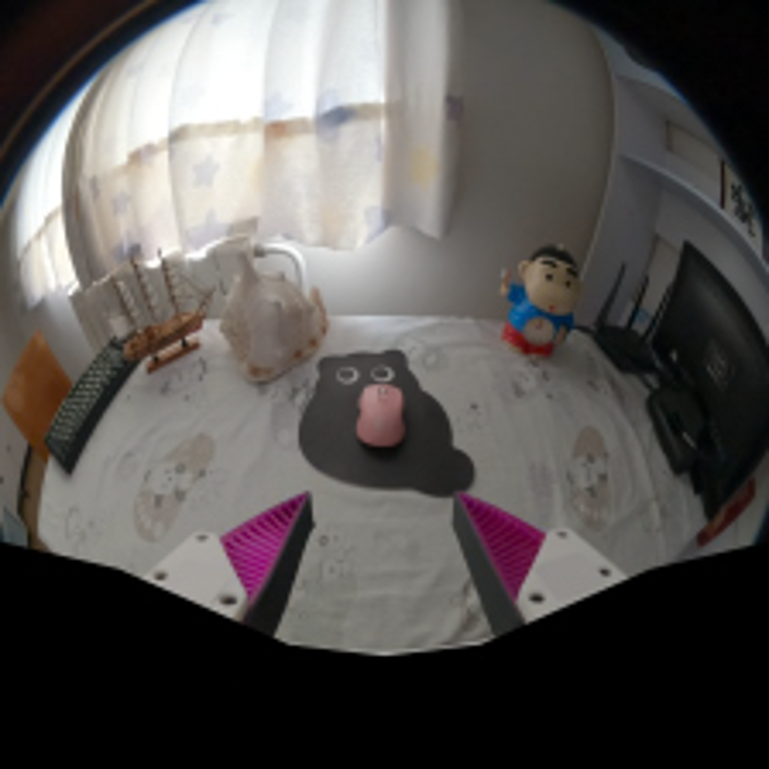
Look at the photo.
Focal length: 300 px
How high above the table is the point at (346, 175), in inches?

10.7 inches

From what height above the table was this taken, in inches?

14.3 inches

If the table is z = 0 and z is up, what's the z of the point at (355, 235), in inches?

5.4 inches

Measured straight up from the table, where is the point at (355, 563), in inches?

0.0 inches

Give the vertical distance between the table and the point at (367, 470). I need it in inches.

0.0 inches

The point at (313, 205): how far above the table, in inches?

7.6 inches

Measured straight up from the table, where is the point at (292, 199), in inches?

8.3 inches

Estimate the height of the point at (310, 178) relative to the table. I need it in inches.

10.2 inches

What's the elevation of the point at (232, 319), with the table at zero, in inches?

3.4 inches

